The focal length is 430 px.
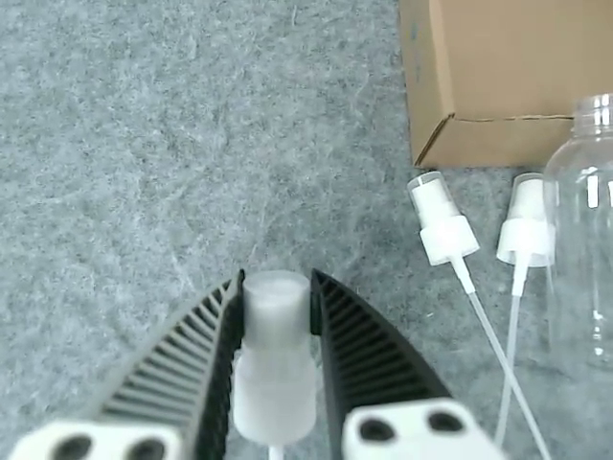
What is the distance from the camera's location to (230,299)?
11.7cm

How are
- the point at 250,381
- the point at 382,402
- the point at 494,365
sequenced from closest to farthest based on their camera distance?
the point at 382,402 → the point at 250,381 → the point at 494,365

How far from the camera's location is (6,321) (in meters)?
0.194

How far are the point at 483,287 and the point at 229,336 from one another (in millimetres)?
123

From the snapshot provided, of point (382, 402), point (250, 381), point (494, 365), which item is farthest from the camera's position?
point (494, 365)

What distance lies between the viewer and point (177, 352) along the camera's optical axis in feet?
0.318

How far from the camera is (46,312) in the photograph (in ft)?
0.636

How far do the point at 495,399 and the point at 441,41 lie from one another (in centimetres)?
14.5

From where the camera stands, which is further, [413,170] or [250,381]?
[413,170]

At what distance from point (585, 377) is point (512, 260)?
0.178 ft

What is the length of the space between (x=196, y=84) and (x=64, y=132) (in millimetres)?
69

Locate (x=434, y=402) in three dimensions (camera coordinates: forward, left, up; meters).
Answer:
(0.081, -0.024, -0.031)

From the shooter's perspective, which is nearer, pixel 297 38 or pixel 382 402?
pixel 382 402

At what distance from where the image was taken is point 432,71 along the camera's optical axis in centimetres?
17.4

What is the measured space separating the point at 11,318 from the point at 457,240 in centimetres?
19.9

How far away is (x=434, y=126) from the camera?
17.3 cm

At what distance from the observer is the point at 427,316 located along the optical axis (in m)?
0.185

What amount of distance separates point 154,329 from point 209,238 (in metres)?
0.046

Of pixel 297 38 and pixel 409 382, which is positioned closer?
pixel 409 382

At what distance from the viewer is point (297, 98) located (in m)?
0.212

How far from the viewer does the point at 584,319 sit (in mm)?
174

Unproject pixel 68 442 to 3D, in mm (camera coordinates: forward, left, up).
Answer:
(71, 39, -34)

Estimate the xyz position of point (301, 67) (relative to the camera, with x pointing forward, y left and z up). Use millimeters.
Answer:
(216, 2, 83)
